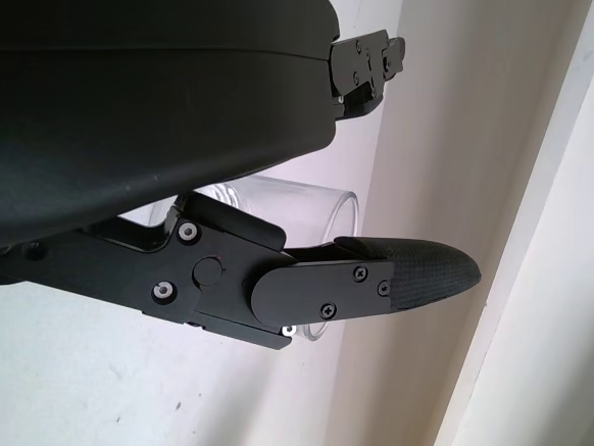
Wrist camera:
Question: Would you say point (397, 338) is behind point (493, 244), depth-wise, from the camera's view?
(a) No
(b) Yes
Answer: b

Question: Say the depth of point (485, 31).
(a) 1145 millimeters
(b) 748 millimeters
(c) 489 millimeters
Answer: c

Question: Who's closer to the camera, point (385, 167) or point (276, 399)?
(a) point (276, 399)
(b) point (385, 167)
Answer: a

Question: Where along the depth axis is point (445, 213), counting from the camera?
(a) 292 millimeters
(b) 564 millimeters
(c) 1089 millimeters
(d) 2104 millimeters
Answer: b

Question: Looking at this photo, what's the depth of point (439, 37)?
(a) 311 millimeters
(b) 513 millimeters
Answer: b

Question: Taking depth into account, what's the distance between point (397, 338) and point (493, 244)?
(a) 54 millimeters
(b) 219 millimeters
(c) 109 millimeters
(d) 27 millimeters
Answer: b

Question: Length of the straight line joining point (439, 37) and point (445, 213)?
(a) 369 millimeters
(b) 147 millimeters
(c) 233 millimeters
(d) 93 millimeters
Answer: c

